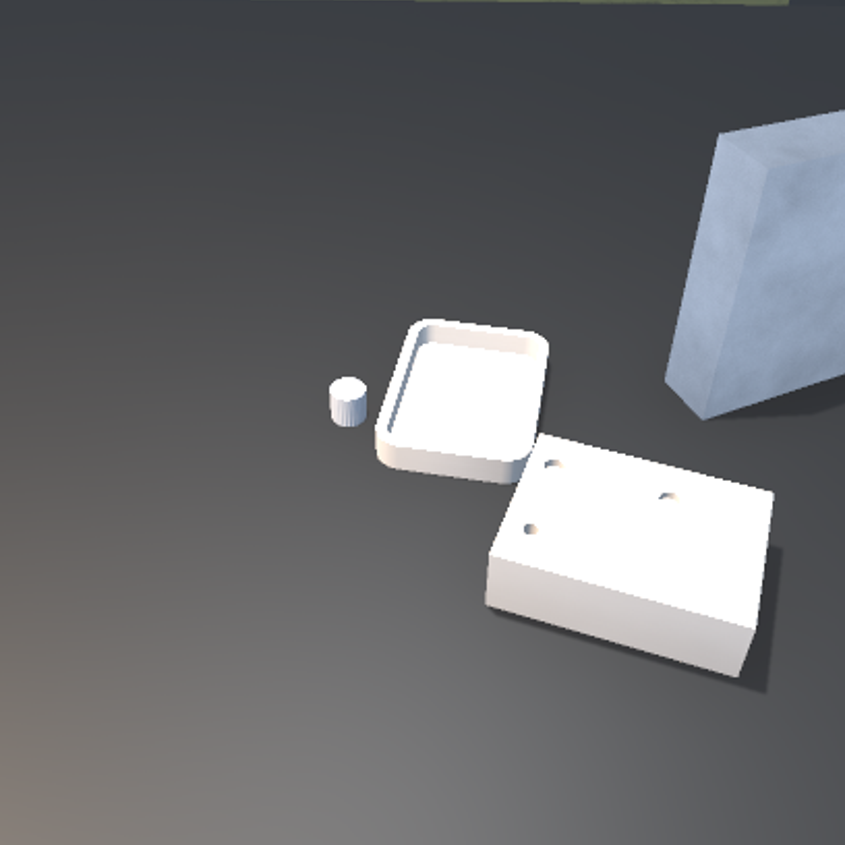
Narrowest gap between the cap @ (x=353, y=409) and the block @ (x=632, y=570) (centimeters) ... 9
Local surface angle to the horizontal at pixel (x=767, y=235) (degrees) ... 90
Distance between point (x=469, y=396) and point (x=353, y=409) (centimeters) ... 6
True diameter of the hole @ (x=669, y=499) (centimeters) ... 1
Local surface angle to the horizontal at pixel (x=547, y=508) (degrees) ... 0
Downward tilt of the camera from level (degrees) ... 42
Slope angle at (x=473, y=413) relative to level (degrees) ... 0
